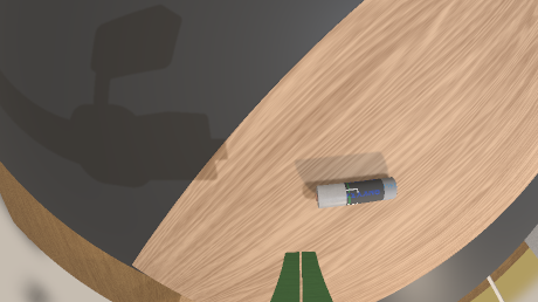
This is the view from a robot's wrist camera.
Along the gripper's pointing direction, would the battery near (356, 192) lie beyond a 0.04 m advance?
Yes
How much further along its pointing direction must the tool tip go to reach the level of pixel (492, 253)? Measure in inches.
Approx. 4.4 in
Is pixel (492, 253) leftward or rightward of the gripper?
Right
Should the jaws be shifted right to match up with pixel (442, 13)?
Yes
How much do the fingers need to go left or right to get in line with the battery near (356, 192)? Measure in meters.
Right: 0.045 m
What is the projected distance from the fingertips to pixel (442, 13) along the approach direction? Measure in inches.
Approx. 3.3 in
